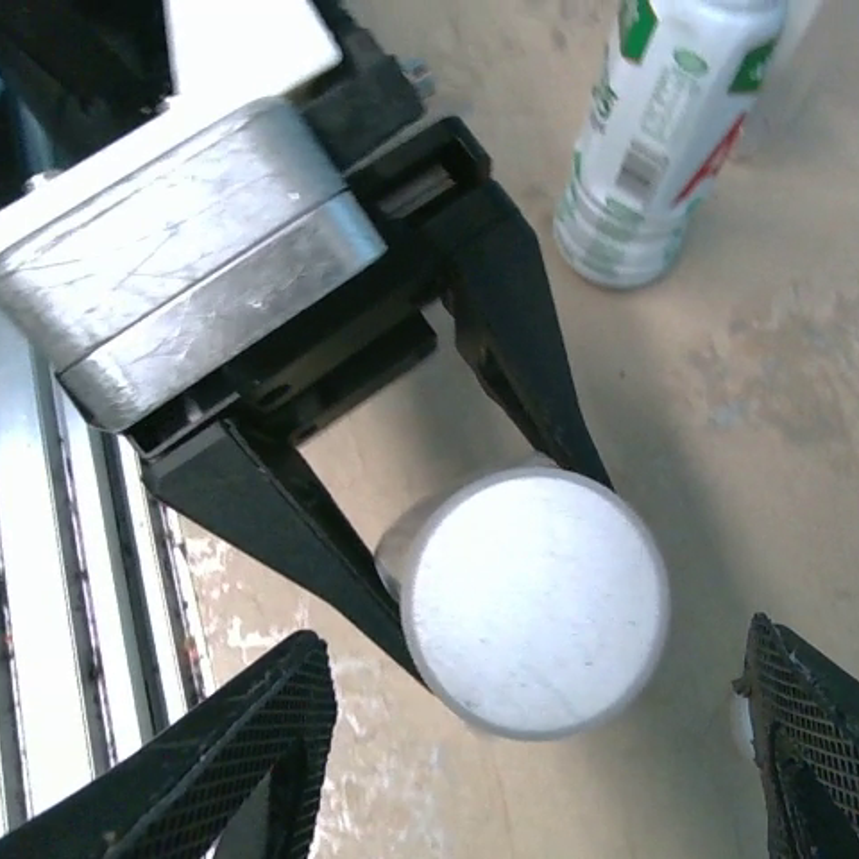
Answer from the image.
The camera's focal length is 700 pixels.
Relative to the gripper's current aim, how far over and up or down is the white cap at x=532, y=602?
left by 0.1 cm, then up by 0.5 cm
How far in front of the end effector tip, along its axis, is the white cap at x=532, y=602?
0.7 cm
